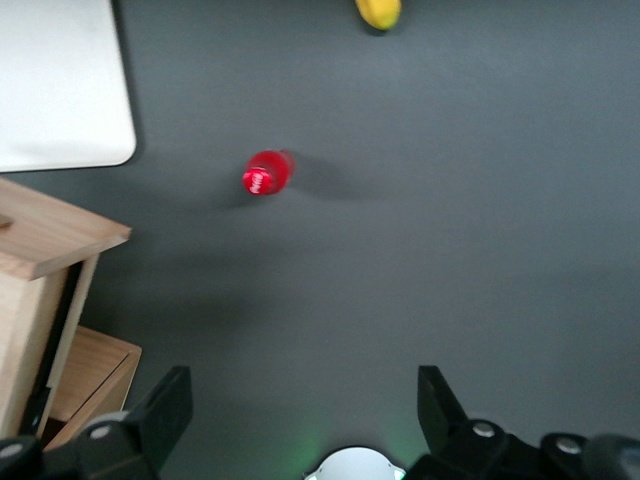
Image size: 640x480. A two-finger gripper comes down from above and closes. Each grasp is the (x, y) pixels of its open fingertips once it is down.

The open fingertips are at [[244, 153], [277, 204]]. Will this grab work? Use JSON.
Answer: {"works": true}

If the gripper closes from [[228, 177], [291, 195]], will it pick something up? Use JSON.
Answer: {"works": true}

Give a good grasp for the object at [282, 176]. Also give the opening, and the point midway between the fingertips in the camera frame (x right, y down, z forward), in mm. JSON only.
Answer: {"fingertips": [[228, 166], [295, 189]], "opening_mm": 82, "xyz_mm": [-73, -73, 452]}

